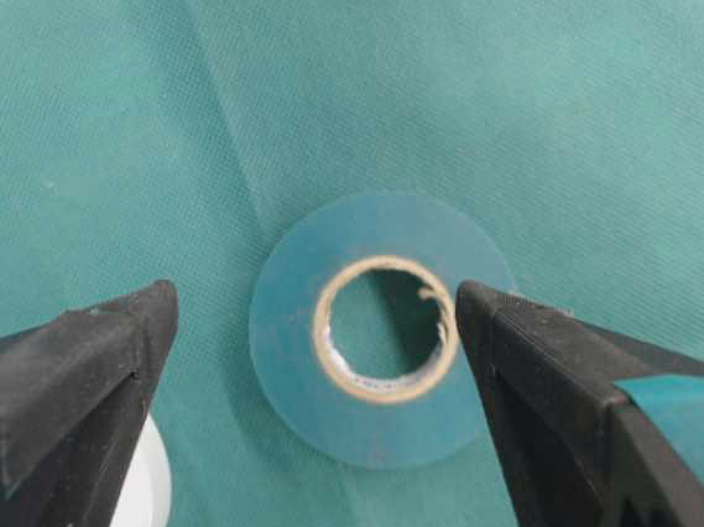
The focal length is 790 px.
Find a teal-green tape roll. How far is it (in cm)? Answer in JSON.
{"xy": [385, 416], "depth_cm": 22.1}
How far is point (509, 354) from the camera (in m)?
0.134
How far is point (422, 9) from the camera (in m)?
0.229
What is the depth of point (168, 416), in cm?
23.2
